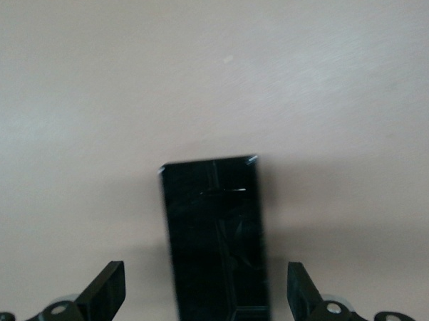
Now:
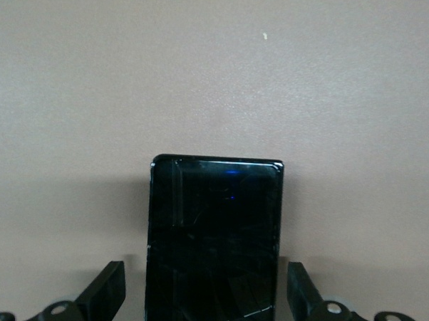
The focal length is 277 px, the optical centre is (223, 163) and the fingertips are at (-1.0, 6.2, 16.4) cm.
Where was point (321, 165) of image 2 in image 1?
[291, 152]
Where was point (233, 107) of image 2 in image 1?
[214, 117]
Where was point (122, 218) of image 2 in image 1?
[145, 208]
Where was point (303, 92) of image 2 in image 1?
[266, 98]
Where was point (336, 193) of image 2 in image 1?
[307, 173]
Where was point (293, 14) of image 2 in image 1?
[248, 37]
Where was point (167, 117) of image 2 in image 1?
[166, 130]
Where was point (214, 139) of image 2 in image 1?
[205, 144]
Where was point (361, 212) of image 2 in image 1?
[333, 187]
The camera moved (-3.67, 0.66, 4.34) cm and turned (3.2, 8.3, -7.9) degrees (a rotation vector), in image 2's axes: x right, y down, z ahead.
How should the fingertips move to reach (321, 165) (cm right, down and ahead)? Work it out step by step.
Same point in image 1: (291, 152)
Lens distortion: small
Without the rotation = (291, 152) rotated by (-3.2, -8.3, 7.9) degrees = (250, 174)
Disparity in x = 250 - 321 = -71 px
Pixels from centre = 250 - 223 = 27 px
Depth = (focal length * move right - pixels from centre * move ahead) / disparity = (277 * (-3.67) - 27 * 4.34) / (-71) = (-1016.59 - 117.18) / (-71) = -1133.77 / (-71) = 16.0 cm
Right of the camera = (x - centre x) * depth / focal length = (321 - 223) * 16.0 / 277 = 5.7 cm
Down from the camera = (y - centre y) * depth / focal length = (165 - 163) * 16.0 / 277 = 0.1 cm
From the fingertips = (right, down, depth) - fingertips = (5.7, 0.1, 16.0) - (-1.0, 6.2, 16.4) = (6.7, -6.1, -0.4) cm
Between the fingers? no
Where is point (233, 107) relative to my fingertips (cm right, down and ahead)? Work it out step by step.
Same point in image 1: (214, 117)
Lens distortion: small
Without the rotation = (214, 117) rotated by (-3.2, -8.3, 7.9) degrees = (179, 129)
Disparity in x = 179 - 233 = -54 px
Pixels from centre = 179 - 223 = -44 px
Depth = (focal length * move right - pixels from centre * move ahead) / disparity = (277 * (-3.67) - (-44) * 4.34) / (-54) = (-1016.59 - (-190.96)) / (-54) = -825.63 / (-54) = 15.3 cm
Right of the camera = (x - centre x) * depth / focal length = (233 - 223) * 15.3 / 277 = 0.6 cm
Down from the camera = (y - centre y) * depth / focal length = (107 - 163) * 15.3 / 277 = -3.1 cm
From the fingertips = (right, down, depth) - fingertips = (0.6, -3.1, 15.3) - (-1.0, 6.2, 16.4) = (1.6, -9.3, -1.1) cm
Between the fingers? no
